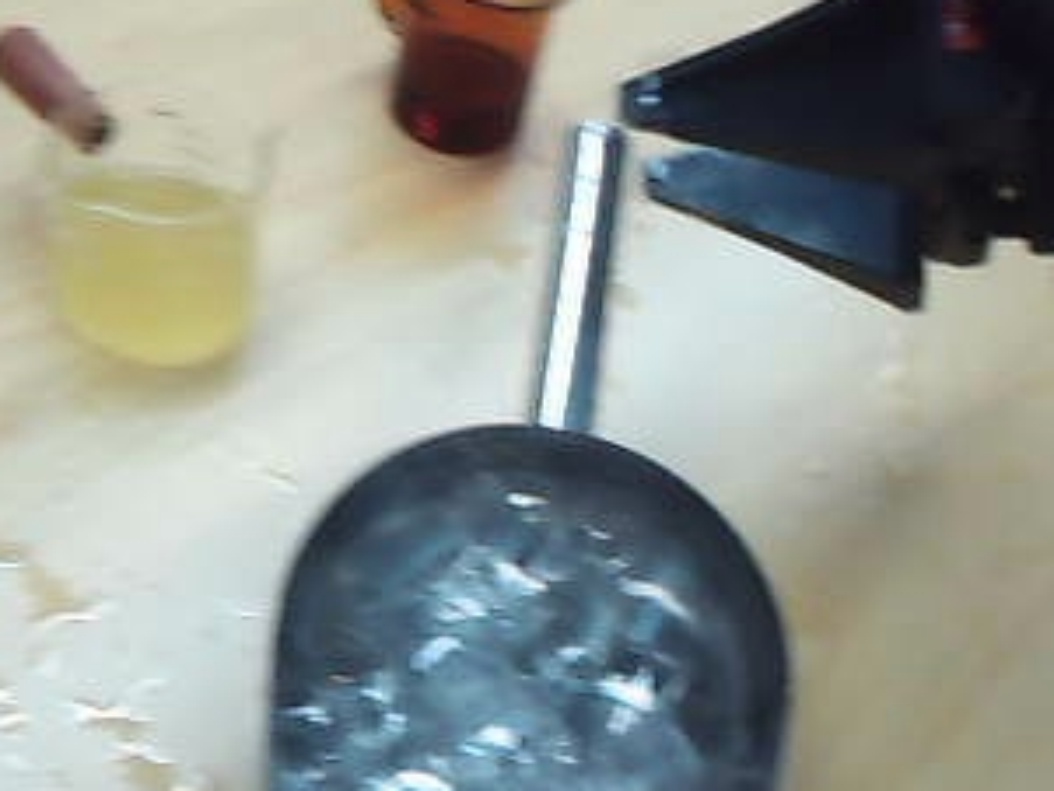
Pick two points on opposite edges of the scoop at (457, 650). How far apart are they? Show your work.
True span ≈ 12.0 cm
Endpoints: (276, 638), (786, 672)
Span in the image = √((786 − 276)² + (672 − 638)²) = 511 px
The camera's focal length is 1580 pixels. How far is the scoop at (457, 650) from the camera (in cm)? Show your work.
Distance = focal length × true span / span in the image = 1580 × 12.0 / 511 = 37.1 cm
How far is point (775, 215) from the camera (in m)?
0.427
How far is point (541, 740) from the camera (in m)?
0.370
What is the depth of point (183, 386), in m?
0.458
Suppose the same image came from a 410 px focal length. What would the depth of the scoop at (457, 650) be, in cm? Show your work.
Distance = focal length × true span / span in the image = 410 × 12.0 / 511 = 9.6 cm
